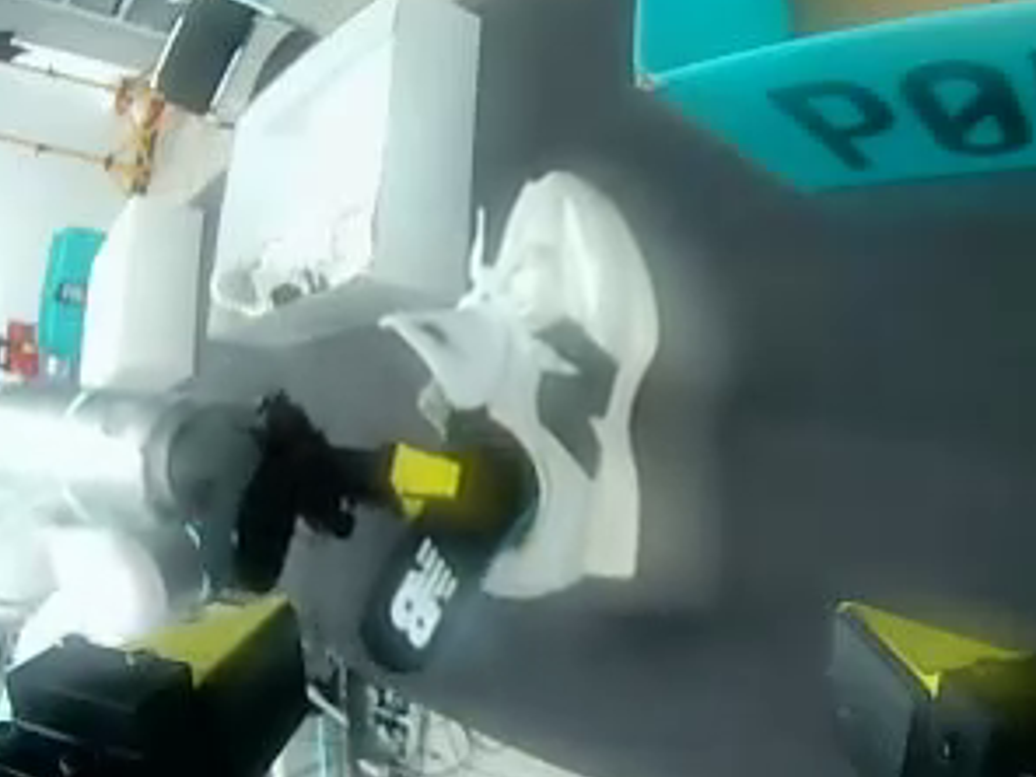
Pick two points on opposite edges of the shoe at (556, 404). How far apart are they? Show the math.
True size ~ 23.6 cm
Edges: (497, 250), (623, 576)
Size in pixels = sqrt((623 - 497)**2 + (576 - 250)**2) = 350 px
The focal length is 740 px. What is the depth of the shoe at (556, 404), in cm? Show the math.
Depth = focal length * true size / size in pixels = 740 * 23.6 / 350 = 49.9 cm
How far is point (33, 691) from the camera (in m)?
0.061
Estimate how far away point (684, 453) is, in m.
0.464
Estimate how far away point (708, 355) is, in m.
0.461
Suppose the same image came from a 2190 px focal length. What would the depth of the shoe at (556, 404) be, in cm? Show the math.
Depth = focal length * true size / size in pixels = 2190 * 23.6 / 350 = 147.7 cm
